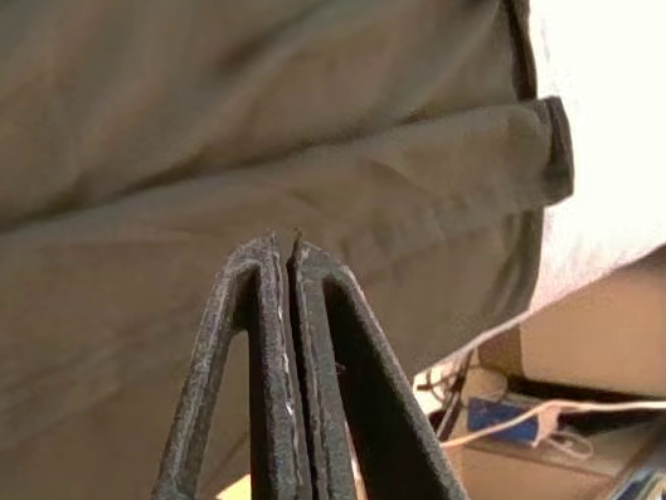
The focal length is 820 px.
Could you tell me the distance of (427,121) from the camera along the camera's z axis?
0.441 metres

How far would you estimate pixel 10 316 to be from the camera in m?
0.245

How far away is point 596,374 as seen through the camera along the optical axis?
143.5 centimetres

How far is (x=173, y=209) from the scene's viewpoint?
301 millimetres

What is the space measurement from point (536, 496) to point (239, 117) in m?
1.268

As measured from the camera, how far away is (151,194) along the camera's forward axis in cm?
29.6

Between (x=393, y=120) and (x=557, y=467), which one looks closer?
(x=393, y=120)

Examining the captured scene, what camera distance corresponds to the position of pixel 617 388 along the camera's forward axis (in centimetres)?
141.0

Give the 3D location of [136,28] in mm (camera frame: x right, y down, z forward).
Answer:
(-71, -79, 291)

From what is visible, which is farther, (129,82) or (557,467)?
(557,467)

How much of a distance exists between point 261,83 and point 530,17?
10.20 inches

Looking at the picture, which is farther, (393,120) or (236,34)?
(393,120)

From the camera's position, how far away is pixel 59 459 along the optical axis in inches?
10.72

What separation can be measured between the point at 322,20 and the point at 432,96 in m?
0.099

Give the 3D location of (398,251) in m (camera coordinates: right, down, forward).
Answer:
(0.032, 0.001, 0.430)

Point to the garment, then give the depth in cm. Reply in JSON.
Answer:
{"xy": [9, 144], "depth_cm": 24.9}

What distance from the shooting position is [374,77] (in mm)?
409

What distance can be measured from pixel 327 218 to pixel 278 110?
0.056m
